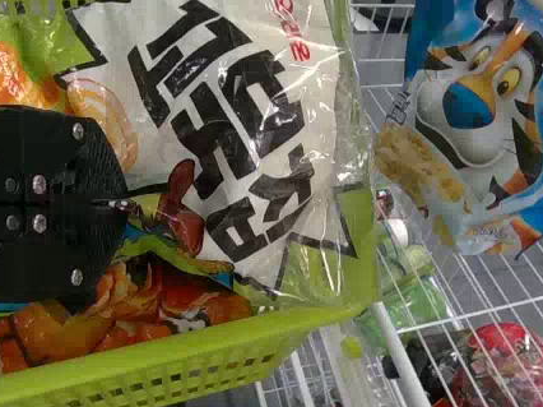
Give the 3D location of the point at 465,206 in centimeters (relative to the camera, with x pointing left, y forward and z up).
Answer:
(-17.2, 43.6, -0.2)

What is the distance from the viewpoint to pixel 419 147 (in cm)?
47.3

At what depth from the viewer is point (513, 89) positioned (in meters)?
0.395

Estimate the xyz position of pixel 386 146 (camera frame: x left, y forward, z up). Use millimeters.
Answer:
(-120, 517, 60)

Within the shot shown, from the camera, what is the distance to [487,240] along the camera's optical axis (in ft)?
1.520

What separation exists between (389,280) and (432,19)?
36.1 cm

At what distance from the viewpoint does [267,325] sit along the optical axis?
0.267 m

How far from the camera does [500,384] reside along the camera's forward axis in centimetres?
44.5

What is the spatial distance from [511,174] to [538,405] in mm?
214

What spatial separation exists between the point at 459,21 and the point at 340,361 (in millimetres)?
433

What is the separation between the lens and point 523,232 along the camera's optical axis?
17.51 inches

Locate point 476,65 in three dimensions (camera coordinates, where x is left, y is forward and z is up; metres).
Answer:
(-0.177, 0.424, 0.119)

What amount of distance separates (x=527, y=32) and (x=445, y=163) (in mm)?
127

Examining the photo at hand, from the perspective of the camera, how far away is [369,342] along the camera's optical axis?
26.39 inches

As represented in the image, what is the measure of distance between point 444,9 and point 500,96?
4.13 inches

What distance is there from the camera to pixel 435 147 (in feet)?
1.498

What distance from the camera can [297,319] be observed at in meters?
0.271

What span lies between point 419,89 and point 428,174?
0.266 ft
